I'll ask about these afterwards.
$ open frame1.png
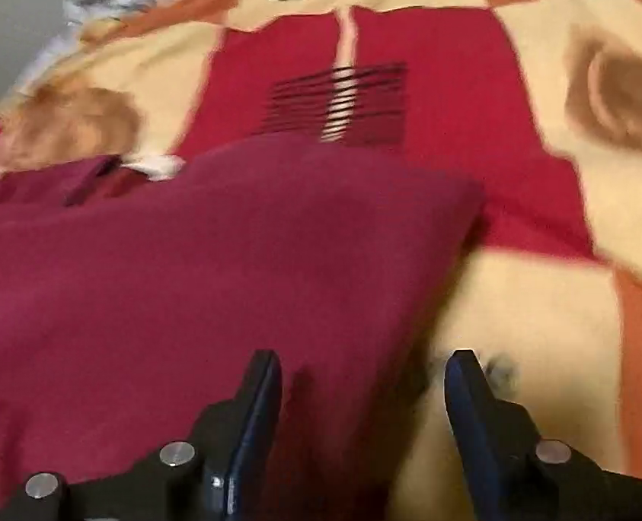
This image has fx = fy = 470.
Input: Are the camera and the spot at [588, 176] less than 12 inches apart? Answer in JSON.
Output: {"result": true}
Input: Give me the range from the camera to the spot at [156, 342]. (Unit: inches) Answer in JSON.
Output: {"result_in": 7.2}
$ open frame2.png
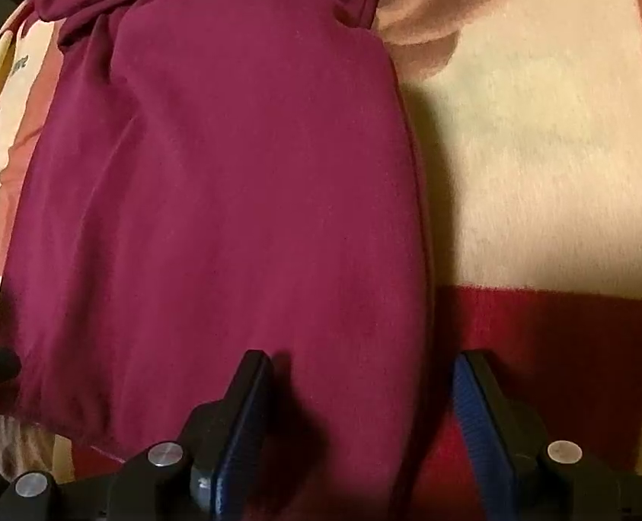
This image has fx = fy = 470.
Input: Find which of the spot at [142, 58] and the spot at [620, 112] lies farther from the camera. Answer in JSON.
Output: {"result": "spot at [142, 58]"}
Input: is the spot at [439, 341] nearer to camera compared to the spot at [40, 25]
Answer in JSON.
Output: {"result": true}
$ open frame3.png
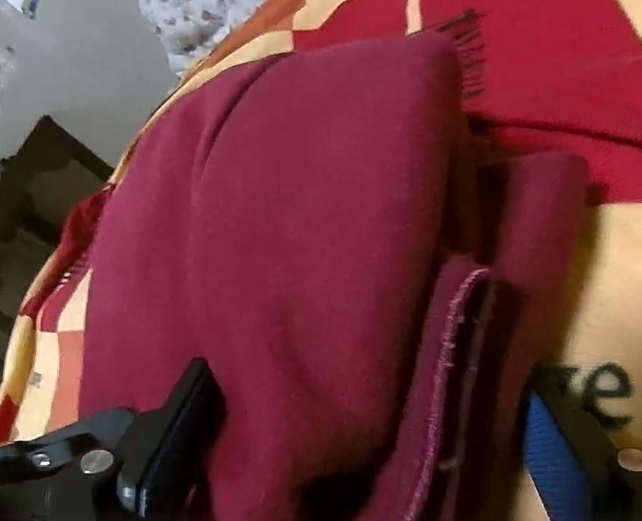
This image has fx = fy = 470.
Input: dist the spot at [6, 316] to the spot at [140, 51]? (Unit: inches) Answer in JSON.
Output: {"result_in": 40.8}
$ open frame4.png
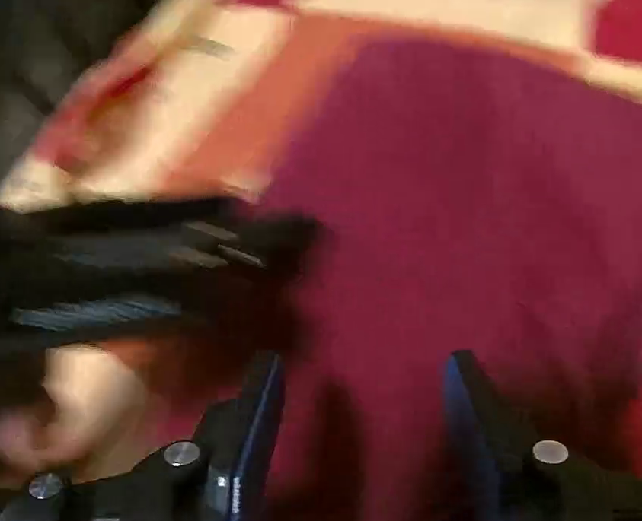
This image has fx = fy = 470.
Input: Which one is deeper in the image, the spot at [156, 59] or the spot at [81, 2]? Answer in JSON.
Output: {"result": "spot at [81, 2]"}
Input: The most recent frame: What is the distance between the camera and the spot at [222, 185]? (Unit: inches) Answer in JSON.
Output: {"result_in": 12.4}
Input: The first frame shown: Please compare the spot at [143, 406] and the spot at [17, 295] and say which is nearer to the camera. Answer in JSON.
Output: {"result": "spot at [143, 406]"}
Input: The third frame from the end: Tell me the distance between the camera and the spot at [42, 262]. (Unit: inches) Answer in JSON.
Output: {"result_in": 11.0}
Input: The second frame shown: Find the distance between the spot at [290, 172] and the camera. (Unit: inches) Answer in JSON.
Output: {"result_in": 6.1}
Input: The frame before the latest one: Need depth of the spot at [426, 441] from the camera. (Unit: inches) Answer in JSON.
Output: {"result_in": 3.4}
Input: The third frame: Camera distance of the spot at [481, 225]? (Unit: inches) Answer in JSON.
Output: {"result_in": 4.4}
